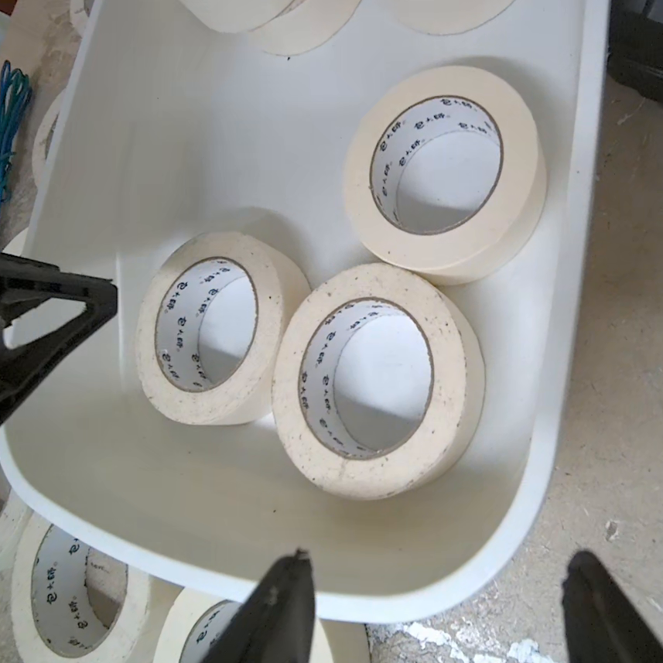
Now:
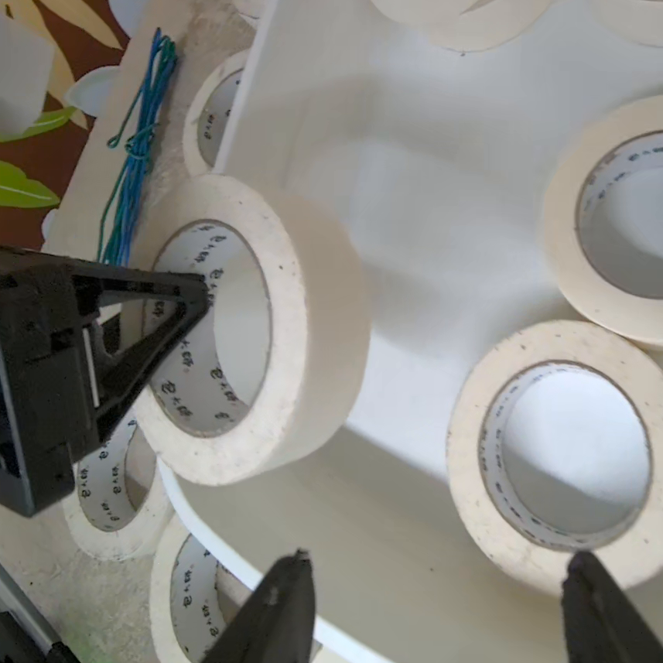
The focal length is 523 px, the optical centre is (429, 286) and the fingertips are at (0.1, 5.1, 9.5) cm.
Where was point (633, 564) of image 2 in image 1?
[424, 453]
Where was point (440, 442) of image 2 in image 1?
[267, 391]
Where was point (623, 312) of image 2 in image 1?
[407, 249]
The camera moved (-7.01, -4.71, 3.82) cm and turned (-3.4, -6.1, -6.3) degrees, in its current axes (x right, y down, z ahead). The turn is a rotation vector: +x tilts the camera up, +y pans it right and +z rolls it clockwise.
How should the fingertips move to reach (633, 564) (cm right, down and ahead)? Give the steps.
In image 1: (424, 453)
Lens distortion: small
With the camera's turn undone = (424, 453) rotated by (3.4, 6.1, 6.3) degrees = (463, 421)
Shift in x = 463 - 633 = -170 px
Pixels from centre = 463 - 429 = 34 px
Depth = (focal length · move right - pixels from centre · move ahead) / shift = (523 · (-7.01) - 34 · 3.82) / (-170) = (-3666.23 - 129.88) / (-170) = -3796.11 / (-170) = 22.3 cm
Right of the camera ≈ 8.8 cm
Down from the camera ≈ 11.1 cm
Offset = (right, down, depth) - fingertips = (8.8, 11.1, 22.3) - (0.1, 5.1, 9.5) = (8.7, 6.0, 12.8) cm
Between the fingers? no
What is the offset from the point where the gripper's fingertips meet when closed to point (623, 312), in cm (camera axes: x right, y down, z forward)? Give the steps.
In image 1: (407, 249)
Lens distortion: small
With the camera's turn undone = (407, 249) rotated by (3.4, 6.1, 6.3) degrees = (469, 218)
Shift in x = 469 - 623 = -154 px
Pixels from centre = 469 - 429 = 40 px
Depth = (focal length · move right - pixels from centre · move ahead) / shift = (523 · (-7.01) - 40 · 3.82) / (-154) = (-3666.23 - 152.8) / (-154) = -3819.03 / (-154) = 24.8 cm
Right of the camera = (x - centre x) · depth / focal length = (623 - 429) · 24.8 / 523 = 9.2 cm
Down from the camera = (y - centre y) · depth / focal length = (312 - 286) · 24.8 / 523 = 1.2 cm
Offset = (right, down, depth) - fingertips = (9.2, 1.2, 24.8) - (0.1, 5.1, 9.5) = (9.1, -3.9, 15.3) cm
Between the fingers? no
